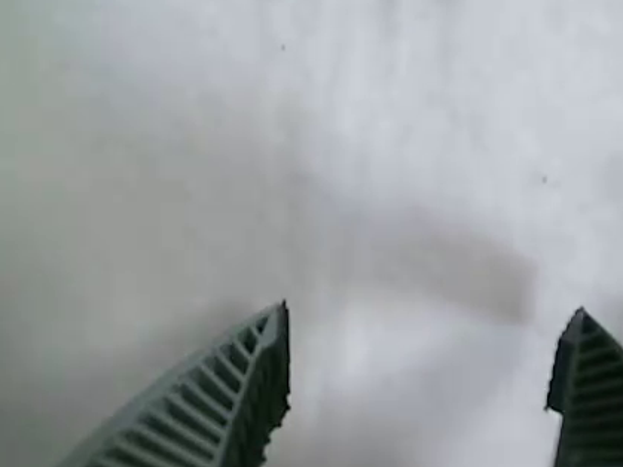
Euclidean the surface at (509, 336)–the surface at (547, 51) = 52 millimetres
the surface at (164, 170) distance from lens = 121 millimetres
est. distance the surface at (164, 170) to the surface at (72, 39) = 27 millimetres
the surface at (509, 336) z distance from camera = 127 millimetres
real distance the surface at (414, 308) to the surface at (443, 238) = 15 millimetres
